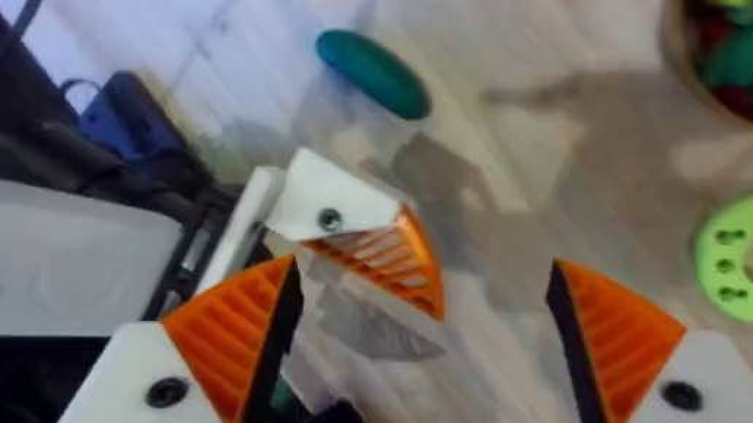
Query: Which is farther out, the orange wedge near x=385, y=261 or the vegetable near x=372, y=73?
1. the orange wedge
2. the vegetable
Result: 2.
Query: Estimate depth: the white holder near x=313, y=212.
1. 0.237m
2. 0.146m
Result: 1.
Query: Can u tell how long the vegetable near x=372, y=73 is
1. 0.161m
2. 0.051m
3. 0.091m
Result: 3.
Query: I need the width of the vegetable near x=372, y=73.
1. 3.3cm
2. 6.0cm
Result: 1.
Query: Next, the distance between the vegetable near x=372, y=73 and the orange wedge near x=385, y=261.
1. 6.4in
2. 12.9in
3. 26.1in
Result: 1.
